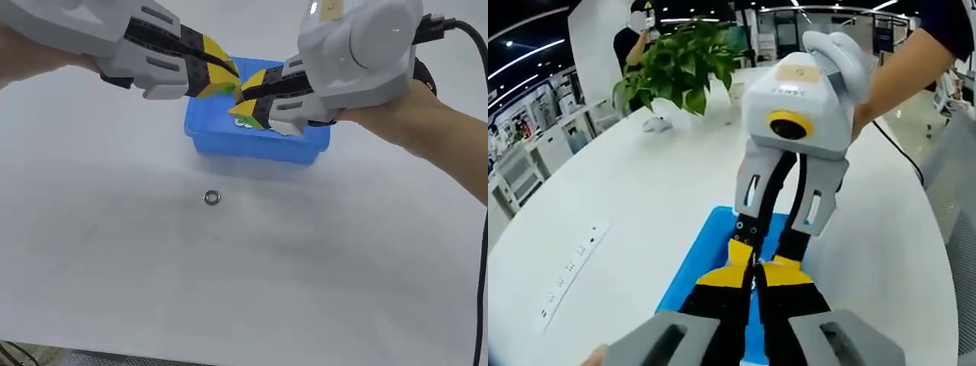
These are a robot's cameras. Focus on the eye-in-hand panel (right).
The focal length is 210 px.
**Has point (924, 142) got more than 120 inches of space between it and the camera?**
no

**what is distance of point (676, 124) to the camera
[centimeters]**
From the lens, point (676, 124) is about 69.1 centimeters away.

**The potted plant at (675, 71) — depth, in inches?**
Along the camera's viewing axis, the potted plant at (675, 71) is 18.2 inches out.

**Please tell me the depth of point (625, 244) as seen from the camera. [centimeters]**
The depth of point (625, 244) is 31.2 centimeters.

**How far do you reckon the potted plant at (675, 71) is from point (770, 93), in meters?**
The segment joining the potted plant at (675, 71) and point (770, 93) has a length of 0.458 meters.

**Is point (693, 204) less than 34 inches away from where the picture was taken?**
yes

